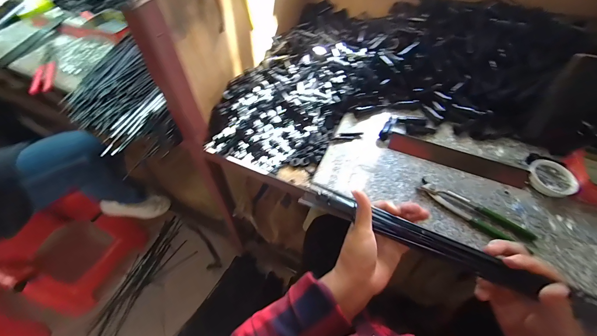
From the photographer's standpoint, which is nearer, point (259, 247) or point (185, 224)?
point (259, 247)

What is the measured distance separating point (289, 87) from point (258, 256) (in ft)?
2.65

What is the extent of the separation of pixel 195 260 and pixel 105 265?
36.1cm

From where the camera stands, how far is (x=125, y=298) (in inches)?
44.26

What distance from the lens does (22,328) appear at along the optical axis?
104.2 centimetres

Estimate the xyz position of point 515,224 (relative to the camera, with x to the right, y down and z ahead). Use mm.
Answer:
(378, 99, 458)

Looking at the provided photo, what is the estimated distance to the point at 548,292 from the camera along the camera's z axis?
9.71 inches

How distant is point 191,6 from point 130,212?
3.128 ft

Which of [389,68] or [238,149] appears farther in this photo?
[389,68]

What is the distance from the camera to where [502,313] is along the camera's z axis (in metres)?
0.31

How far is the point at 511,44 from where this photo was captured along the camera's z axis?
0.58 meters

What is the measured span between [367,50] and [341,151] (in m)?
0.27

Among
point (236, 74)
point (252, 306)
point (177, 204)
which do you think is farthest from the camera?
point (177, 204)

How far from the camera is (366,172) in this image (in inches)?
20.54

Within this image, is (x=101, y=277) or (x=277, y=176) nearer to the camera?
(x=277, y=176)

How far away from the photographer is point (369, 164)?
533mm

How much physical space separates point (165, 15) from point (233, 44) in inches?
7.37

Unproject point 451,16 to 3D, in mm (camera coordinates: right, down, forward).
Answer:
(364, -360, 627)

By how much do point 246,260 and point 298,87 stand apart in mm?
820

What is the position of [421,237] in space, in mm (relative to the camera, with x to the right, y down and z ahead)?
(148, 84, 317)

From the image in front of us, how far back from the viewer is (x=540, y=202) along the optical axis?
492 mm

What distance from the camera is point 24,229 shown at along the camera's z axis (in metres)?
0.77

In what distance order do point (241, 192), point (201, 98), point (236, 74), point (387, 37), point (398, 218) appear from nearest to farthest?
point (398, 218), point (201, 98), point (236, 74), point (387, 37), point (241, 192)
